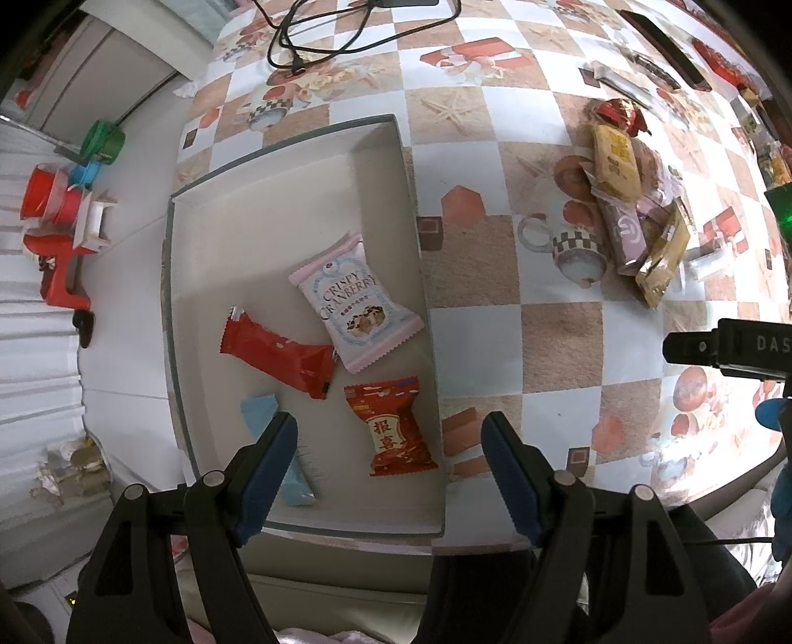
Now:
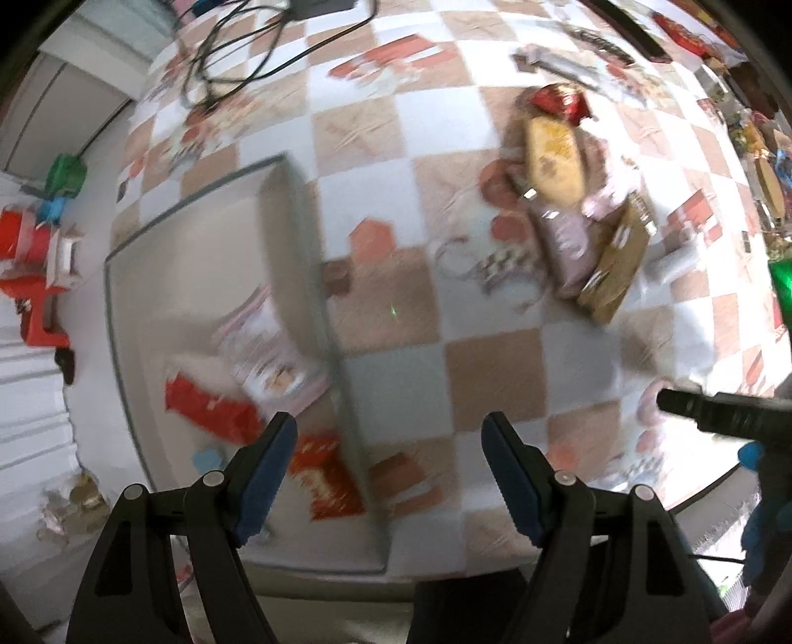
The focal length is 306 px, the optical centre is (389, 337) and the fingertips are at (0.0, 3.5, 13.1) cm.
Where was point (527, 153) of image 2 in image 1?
[596, 153]
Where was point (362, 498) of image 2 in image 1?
[431, 452]
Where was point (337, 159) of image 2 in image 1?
[430, 132]
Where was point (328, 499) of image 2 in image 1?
[398, 449]
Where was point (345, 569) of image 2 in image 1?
[397, 532]
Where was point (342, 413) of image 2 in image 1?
[423, 361]
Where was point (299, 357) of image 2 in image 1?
[387, 302]
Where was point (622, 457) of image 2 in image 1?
[659, 437]
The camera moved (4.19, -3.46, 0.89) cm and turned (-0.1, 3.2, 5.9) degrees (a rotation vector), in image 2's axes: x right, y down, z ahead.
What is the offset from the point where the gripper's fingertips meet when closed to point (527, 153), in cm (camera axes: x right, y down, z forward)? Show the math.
Match in image 1: (596, 153)
Lens distortion: too large to triangulate
Estimated depth ≈ 15.6 cm
Right of the camera ≈ 8.9 cm
Down from the camera ≈ -11.9 cm
From the fingertips = (right, down, depth) - fingertips = (8.9, -11.9, 15.6) - (0.0, 3.5, 13.1) = (8.9, -15.4, 2.5) cm
Between the fingers? no
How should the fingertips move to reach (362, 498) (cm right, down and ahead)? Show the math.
Match in image 1: (431, 452)
Lens distortion: too large to triangulate
Estimated depth ≈ 18.6 cm
Right of the camera ≈ -1.8 cm
Down from the camera ≈ 10.9 cm
From the fingertips = (right, down, depth) - fingertips = (-1.8, 10.9, 18.6) - (0.0, 3.5, 13.1) = (-1.8, 7.4, 5.5) cm
Between the fingers? no
